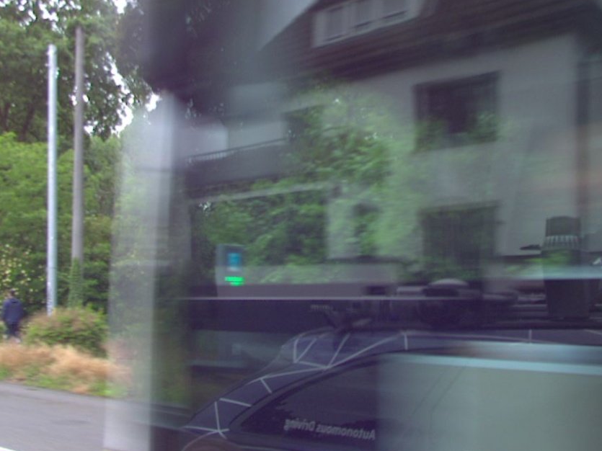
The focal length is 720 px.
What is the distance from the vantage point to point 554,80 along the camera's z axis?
48.7 inches

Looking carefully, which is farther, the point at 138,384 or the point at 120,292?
the point at 120,292

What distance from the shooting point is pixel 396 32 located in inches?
51.1

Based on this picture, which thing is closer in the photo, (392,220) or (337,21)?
(337,21)

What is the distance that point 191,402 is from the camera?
10052 millimetres

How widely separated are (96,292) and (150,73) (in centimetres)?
2731

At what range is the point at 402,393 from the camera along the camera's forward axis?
8138mm

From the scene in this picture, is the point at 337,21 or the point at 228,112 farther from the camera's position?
the point at 337,21

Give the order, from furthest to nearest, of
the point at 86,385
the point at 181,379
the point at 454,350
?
the point at 454,350 → the point at 86,385 → the point at 181,379

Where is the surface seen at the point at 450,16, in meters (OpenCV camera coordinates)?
(0.25, -0.34, 1.27)

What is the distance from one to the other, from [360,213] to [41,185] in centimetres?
1476

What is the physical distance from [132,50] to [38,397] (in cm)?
1128

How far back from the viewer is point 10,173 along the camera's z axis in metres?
30.4

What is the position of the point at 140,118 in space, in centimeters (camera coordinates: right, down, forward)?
(-39, -25, 174)

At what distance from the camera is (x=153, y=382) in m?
11.0

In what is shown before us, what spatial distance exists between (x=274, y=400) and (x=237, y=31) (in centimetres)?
826

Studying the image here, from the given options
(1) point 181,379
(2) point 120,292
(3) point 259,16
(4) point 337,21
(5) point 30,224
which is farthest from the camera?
(2) point 120,292

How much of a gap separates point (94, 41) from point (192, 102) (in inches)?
11.9

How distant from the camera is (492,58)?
1.30 metres

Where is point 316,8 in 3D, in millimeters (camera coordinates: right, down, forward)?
(27, -392, 1390)

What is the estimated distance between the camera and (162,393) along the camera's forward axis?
10.6 metres

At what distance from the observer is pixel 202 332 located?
19.5 metres

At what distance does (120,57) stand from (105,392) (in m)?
10.8
